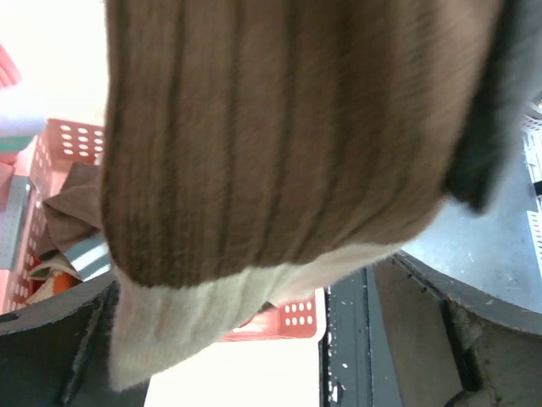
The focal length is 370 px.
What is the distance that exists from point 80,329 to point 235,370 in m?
0.37

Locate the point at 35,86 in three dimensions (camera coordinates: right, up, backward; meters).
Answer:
(-0.274, 0.137, -0.423)

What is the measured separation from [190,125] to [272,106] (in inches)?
0.41

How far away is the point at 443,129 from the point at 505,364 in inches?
1.95

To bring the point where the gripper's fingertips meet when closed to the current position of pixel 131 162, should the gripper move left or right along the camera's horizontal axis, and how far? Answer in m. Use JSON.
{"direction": "left", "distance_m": 0.019}

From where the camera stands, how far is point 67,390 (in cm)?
7.3

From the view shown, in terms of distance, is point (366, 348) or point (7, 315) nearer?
point (7, 315)

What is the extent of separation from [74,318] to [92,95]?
1.441 feet

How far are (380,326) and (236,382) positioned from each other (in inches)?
8.36

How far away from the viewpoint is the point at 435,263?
1.910 feet

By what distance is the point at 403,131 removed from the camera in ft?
0.14

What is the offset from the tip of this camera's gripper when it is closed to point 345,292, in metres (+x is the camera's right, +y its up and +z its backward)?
(0.101, -0.101, -0.349)

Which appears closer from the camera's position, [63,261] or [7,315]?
[7,315]

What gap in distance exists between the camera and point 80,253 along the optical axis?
0.30m

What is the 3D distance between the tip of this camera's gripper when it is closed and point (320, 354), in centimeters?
36.1

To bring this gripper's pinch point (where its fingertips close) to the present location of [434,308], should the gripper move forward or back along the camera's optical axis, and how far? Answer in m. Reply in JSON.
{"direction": "back", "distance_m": 0.057}

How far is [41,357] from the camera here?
2.54 inches

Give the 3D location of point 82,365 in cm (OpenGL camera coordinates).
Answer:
(-4.1, -3.5, -7.8)

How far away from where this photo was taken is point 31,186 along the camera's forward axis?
326mm

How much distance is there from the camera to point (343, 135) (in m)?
0.04

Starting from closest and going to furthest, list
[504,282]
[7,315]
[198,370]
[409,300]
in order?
1. [7,315]
2. [409,300]
3. [198,370]
4. [504,282]

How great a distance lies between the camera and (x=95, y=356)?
0.08 metres

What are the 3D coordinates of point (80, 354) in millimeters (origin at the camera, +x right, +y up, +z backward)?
(-41, -32, -78)

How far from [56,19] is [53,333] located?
0.52 meters

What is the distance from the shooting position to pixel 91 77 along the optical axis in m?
0.45

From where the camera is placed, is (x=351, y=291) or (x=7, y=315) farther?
(x=351, y=291)

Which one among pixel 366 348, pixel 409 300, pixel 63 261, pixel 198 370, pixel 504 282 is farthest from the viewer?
pixel 504 282
